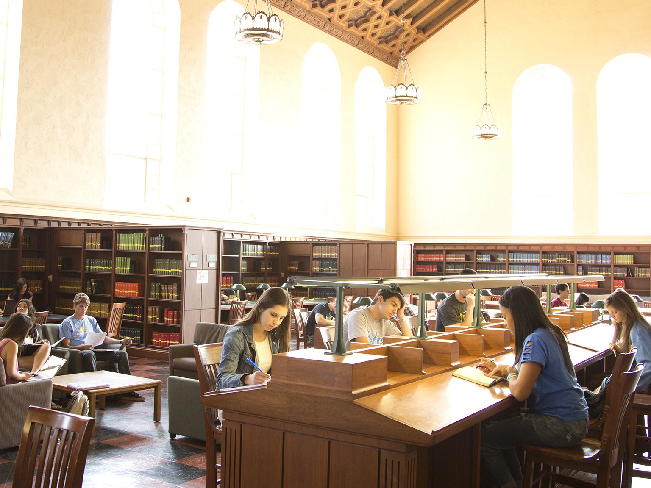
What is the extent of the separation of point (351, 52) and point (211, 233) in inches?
313

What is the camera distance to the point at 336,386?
81.8 inches

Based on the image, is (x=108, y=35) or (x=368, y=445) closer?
(x=368, y=445)

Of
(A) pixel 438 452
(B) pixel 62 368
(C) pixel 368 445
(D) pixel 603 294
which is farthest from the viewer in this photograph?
(D) pixel 603 294

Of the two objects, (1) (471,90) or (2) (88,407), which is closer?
(2) (88,407)

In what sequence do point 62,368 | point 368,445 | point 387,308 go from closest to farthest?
point 368,445
point 387,308
point 62,368

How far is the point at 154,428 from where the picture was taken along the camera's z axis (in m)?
4.60

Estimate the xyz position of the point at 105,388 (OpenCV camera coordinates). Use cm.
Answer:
(-164, 108, 433)

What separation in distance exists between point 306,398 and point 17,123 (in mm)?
7908

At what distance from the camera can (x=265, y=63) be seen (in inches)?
475

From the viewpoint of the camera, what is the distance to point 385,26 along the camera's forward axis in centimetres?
1484

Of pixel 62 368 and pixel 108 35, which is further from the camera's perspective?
pixel 108 35

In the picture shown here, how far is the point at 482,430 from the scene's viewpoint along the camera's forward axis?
2.59 metres

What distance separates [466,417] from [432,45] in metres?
15.0

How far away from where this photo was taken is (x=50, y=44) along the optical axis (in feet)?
28.5

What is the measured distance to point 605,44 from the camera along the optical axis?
1349cm

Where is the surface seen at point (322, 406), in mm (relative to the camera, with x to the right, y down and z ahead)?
(-10, 576, 2060)

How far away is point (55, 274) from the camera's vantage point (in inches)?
348

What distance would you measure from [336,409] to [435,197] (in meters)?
13.8

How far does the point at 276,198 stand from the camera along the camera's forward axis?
40.5 feet

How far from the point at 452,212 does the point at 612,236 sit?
3780mm

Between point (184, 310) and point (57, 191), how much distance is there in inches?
113

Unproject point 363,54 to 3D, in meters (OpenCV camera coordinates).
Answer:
(0.97, -4.84, 14.87)
